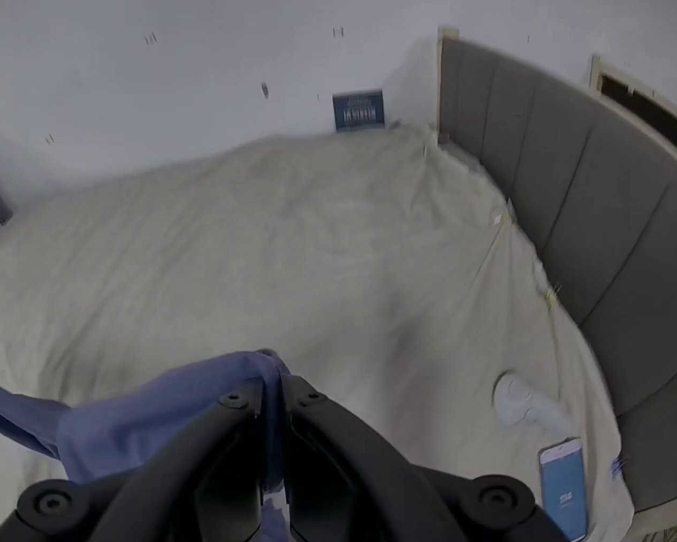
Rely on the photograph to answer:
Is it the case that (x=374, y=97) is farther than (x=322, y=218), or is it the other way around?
(x=374, y=97)

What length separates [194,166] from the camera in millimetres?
898

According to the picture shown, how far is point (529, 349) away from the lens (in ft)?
1.306

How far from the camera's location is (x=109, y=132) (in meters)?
0.855

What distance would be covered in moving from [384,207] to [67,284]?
2.590 ft

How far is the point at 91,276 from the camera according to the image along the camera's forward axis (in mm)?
561

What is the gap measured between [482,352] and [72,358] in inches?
28.20

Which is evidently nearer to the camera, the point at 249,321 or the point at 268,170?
the point at 249,321

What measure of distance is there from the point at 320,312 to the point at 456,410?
25.2cm

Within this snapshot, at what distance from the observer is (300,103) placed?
93.2 centimetres

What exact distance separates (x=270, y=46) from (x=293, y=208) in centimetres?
59.0

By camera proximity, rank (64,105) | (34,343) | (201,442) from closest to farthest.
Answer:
(201,442), (34,343), (64,105)

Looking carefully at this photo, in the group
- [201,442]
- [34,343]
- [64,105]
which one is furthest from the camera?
[64,105]

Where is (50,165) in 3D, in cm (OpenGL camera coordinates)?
(-128.0, 46.8, -87.6)

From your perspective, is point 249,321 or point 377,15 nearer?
point 249,321

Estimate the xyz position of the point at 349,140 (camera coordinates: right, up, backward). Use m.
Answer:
(0.047, 0.406, -0.894)

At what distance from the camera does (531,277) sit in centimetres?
45.8

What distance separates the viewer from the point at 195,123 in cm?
91.7

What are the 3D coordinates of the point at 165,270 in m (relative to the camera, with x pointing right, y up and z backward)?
(-0.361, -0.004, -0.566)

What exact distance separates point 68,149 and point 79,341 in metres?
1.000

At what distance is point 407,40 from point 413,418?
3.437 feet

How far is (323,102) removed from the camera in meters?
0.939

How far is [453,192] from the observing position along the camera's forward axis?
25.46 inches
